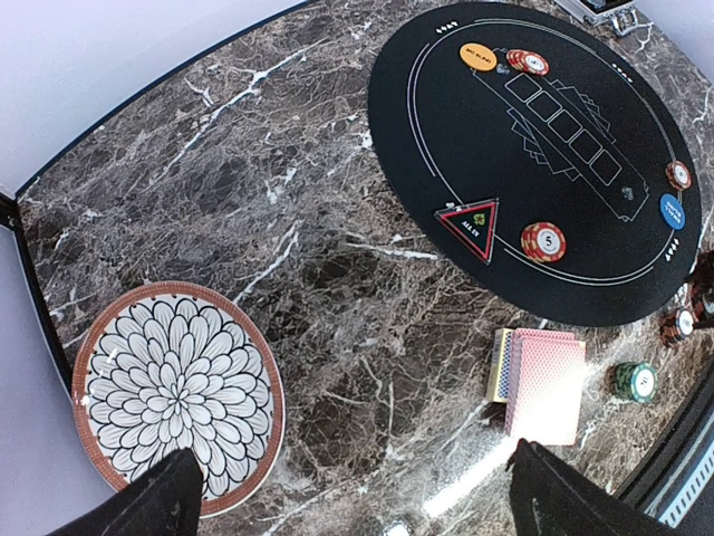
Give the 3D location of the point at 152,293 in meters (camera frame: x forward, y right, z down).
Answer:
(0.309, -0.173, 0.021)

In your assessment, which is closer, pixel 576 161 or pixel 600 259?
pixel 600 259

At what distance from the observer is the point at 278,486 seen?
296 millimetres

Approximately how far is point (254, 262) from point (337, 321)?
94mm

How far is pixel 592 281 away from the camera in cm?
34.2

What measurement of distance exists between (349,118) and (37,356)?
0.45 metres

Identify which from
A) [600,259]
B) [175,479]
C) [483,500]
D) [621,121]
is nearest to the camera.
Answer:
[175,479]

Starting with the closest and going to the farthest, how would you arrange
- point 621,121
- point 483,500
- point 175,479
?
point 175,479 < point 483,500 < point 621,121

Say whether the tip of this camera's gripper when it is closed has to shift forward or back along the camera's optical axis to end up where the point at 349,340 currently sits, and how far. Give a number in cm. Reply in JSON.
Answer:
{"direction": "forward", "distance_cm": 23.9}

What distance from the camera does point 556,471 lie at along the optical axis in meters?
0.07

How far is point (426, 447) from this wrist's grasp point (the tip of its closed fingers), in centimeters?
24.5

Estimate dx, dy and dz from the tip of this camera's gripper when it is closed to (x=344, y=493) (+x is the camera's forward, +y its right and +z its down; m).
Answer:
(0.202, -0.005, 0.140)

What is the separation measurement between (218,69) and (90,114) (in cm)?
18.0

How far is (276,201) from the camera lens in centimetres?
36.6

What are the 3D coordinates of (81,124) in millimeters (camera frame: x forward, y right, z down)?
(394, -347, -190)

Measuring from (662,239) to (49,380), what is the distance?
2.421ft

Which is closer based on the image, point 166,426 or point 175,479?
point 175,479

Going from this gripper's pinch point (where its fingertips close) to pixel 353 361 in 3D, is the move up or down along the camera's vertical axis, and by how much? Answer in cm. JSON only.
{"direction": "down", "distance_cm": 2.5}

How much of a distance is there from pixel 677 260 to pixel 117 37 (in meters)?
0.72

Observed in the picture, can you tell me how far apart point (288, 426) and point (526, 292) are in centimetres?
25.1

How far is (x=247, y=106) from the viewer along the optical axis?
0.40 metres

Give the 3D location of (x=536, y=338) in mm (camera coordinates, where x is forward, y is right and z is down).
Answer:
(296, 161, 59)

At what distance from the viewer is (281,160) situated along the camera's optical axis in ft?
1.24

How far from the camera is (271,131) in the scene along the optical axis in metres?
0.39

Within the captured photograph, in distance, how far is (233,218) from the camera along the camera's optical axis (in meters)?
0.36

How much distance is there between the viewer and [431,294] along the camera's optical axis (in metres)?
0.34

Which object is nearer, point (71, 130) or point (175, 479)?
point (175, 479)
